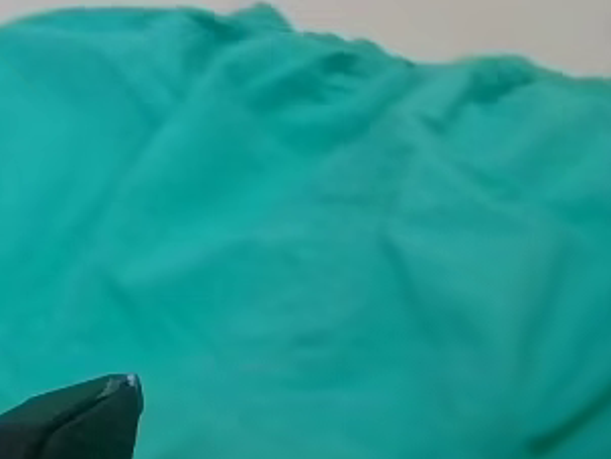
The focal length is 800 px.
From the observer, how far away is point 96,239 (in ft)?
0.76

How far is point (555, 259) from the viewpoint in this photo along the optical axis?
0.658 feet

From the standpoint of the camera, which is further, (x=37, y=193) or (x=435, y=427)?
(x=37, y=193)

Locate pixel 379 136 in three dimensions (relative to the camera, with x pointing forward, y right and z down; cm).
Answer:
(25.9, 2.4, -2.9)

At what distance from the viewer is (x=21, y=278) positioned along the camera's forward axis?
8.77 inches

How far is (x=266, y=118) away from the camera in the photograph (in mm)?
269

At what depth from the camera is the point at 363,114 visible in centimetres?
26.9

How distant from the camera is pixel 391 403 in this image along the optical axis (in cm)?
17.0

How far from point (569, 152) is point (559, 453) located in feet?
0.36

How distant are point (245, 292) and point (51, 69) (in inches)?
5.91

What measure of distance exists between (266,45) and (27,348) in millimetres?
139

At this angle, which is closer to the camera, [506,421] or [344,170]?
[506,421]

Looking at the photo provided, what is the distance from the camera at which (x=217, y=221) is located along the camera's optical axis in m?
0.23

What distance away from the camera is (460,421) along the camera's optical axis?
0.542 feet

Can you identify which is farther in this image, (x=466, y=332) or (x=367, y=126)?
(x=367, y=126)

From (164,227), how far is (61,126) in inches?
2.91

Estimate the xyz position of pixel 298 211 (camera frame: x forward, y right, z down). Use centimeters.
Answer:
(23.2, -0.2, -0.5)

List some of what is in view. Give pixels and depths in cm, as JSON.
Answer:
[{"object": "shorts", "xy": [385, 302], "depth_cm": 19.7}]
